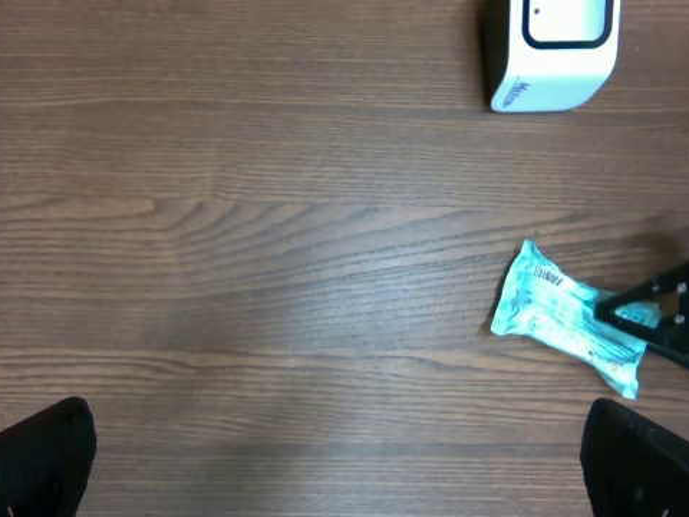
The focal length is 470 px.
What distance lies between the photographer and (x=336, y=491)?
356 mm

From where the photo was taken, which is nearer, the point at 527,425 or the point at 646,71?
the point at 527,425

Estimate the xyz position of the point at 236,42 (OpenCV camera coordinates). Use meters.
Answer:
(-0.096, -0.191, 0.410)

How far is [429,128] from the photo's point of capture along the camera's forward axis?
0.413m

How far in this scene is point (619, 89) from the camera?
17.19 inches

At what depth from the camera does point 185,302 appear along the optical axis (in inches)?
14.54

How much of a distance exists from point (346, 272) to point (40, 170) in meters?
0.267

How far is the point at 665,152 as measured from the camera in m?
0.430

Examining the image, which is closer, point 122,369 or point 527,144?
point 122,369

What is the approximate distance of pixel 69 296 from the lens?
36.2 cm

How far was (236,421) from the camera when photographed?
1.175 ft

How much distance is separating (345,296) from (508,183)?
0.575 feet

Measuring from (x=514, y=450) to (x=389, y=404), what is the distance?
10.7cm

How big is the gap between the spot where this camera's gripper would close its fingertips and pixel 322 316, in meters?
0.283

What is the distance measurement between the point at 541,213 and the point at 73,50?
16.94 inches

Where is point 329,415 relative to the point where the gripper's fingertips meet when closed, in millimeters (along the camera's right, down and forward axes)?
(-9, 89, 270)

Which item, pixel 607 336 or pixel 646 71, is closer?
pixel 607 336

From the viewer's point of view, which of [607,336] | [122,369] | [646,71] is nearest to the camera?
[122,369]

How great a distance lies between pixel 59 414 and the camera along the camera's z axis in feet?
0.268

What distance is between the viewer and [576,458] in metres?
0.090

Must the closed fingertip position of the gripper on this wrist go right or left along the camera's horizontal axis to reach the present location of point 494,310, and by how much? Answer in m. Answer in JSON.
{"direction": "right", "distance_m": 0.128}

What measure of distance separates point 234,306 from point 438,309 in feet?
0.545

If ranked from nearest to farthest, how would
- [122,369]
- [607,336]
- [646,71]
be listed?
[122,369] → [607,336] → [646,71]

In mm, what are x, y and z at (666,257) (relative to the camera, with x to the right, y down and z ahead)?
(282, -1, 413)

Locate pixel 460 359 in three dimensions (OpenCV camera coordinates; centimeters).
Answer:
(9.4, 8.3, 38.2)

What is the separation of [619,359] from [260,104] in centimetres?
36.6

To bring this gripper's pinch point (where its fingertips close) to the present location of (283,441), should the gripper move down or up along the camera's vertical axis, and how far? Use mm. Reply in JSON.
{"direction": "down", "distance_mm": 108}
